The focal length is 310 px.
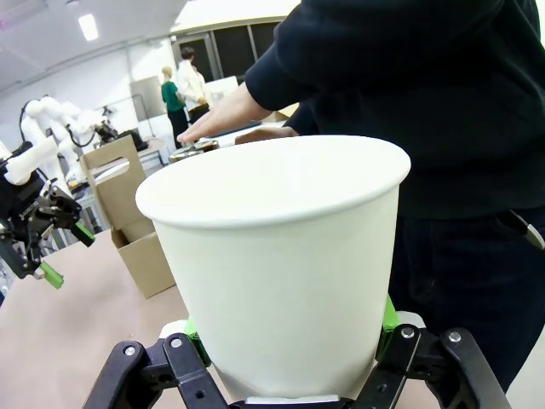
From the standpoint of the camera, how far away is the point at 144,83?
5.380 meters

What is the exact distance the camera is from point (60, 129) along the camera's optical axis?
2.081m

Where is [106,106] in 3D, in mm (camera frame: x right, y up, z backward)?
(-3225, 2015, -5193)

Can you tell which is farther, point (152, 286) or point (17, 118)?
point (17, 118)

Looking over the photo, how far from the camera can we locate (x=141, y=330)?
36.2cm

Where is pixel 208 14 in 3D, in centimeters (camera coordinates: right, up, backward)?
(-128.3, 392.7, -524.5)

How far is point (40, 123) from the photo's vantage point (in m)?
1.653

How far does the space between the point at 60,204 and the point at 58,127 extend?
2323mm

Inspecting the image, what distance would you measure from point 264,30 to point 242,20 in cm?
61.7

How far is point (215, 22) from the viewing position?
5.367 meters

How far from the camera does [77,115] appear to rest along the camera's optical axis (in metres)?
1.835

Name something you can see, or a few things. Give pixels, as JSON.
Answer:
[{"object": "cup", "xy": [281, 256]}]

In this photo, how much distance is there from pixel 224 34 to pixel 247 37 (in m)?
0.503

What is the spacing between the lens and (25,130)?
1.467 meters

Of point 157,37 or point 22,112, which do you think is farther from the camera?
point 157,37

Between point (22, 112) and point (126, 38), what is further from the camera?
point (126, 38)

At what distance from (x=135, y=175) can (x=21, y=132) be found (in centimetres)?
177.7

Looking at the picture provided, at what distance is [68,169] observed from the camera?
2.411m
